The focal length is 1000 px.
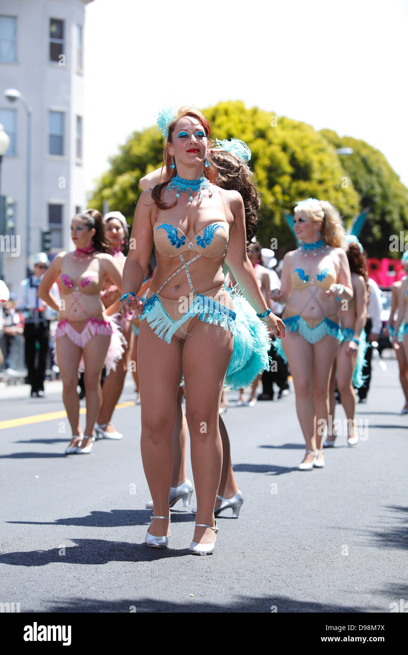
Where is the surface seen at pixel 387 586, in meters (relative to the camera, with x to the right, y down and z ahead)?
(0.86, 1.21, 4.65)

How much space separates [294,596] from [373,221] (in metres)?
66.3

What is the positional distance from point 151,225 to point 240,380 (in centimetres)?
121

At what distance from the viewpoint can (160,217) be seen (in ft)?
17.4

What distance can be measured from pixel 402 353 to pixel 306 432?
591 centimetres

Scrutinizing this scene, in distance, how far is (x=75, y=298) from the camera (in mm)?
9422

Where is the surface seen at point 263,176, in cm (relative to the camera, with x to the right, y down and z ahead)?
(289, -736, 4862)

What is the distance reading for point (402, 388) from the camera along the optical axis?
46.8ft

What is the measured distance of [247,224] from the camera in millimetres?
6438

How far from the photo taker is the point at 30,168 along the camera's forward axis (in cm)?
3653

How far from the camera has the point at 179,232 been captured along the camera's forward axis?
527 cm

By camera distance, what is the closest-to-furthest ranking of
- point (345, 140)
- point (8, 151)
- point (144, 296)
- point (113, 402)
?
point (144, 296)
point (113, 402)
point (8, 151)
point (345, 140)

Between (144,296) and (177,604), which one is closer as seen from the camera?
(177,604)

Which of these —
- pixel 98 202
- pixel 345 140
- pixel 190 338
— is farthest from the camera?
pixel 345 140

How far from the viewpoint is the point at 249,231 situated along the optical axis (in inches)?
255

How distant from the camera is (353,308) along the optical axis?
10531 millimetres

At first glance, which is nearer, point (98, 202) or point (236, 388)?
point (236, 388)

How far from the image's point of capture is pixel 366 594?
449cm

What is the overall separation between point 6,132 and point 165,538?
125 ft

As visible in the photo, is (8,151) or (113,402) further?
(8,151)

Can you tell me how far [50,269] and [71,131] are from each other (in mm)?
33492

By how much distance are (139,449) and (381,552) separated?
459 centimetres

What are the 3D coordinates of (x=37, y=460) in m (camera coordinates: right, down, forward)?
(-1.50, 1.20, 8.98)
